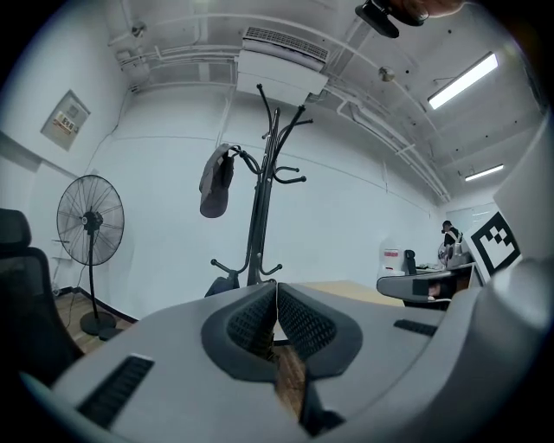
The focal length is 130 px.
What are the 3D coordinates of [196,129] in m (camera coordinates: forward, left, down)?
(1.251, 0.980, -1.100)

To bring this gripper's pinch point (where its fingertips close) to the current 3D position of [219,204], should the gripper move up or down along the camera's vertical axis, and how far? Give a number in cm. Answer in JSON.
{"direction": "up", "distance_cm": 11.3}

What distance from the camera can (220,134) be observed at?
1.309 m

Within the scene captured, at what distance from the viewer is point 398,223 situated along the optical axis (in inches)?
71.06

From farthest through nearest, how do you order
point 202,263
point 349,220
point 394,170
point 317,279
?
point 394,170
point 349,220
point 317,279
point 202,263

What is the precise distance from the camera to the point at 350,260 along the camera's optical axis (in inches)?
56.63

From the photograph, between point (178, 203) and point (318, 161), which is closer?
point (178, 203)

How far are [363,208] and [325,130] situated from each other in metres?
1.303

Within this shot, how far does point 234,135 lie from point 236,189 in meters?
0.716

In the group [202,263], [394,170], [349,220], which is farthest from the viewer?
[394,170]

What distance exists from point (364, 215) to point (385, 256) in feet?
2.175

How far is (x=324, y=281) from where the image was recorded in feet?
4.283

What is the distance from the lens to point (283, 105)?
1594mm

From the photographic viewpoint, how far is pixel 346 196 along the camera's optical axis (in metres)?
1.580

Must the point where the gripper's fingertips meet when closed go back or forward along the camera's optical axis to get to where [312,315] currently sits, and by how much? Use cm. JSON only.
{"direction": "back", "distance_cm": 4.6}

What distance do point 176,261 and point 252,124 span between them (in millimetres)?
1771

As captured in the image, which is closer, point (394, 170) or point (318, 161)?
point (318, 161)

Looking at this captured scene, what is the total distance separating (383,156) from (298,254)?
2536 millimetres

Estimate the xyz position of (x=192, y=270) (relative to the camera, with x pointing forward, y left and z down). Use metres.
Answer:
(1.034, 0.770, 0.459)

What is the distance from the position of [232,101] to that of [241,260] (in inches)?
81.59

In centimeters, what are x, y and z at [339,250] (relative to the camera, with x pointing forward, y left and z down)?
(142.3, -72.6, 35.4)

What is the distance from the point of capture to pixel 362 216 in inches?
62.72

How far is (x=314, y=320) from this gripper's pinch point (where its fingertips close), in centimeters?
5.1

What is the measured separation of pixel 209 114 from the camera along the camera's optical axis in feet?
4.318

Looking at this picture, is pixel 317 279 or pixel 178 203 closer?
pixel 178 203

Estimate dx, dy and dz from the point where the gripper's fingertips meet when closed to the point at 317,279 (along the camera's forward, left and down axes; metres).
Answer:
(1.193, -0.419, 0.578)

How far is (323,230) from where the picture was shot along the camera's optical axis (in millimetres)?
1411
